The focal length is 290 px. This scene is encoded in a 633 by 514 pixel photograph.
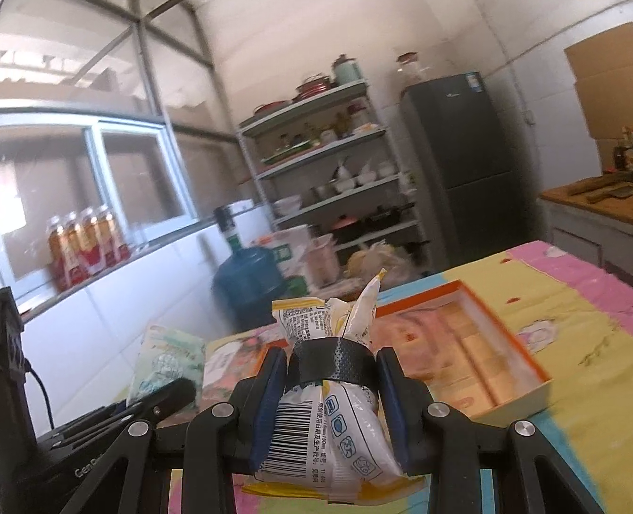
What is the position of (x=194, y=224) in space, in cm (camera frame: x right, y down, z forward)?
(-55.8, -15.6, 124.8)

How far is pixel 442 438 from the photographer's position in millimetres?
59

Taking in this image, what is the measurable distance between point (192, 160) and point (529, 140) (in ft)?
7.130

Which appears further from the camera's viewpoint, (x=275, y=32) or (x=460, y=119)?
(x=275, y=32)

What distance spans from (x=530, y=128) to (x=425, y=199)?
3.263ft

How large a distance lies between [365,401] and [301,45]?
2.676 m

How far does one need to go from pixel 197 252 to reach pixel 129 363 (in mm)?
582

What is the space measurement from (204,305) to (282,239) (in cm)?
55.9

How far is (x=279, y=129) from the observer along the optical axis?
219.7cm

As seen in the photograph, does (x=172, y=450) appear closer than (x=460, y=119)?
Yes

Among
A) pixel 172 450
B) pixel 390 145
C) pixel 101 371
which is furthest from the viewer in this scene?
pixel 390 145

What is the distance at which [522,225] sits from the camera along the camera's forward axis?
5.365 feet

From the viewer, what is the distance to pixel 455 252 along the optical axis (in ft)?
6.185

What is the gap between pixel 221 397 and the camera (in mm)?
279

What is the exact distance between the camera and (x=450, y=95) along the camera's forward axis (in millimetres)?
1481

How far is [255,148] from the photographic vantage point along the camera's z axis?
2202mm

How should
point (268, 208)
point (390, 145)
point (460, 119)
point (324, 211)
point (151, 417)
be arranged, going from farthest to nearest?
point (324, 211), point (268, 208), point (390, 145), point (460, 119), point (151, 417)

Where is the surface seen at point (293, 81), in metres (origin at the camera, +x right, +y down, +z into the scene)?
(-0.212, -1.468, 2.108)

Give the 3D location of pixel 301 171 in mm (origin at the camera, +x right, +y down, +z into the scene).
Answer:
(-125, -678, 2238)

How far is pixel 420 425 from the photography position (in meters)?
0.067

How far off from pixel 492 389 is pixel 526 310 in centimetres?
13.2

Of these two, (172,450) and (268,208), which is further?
(268,208)

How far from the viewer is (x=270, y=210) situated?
2048 millimetres
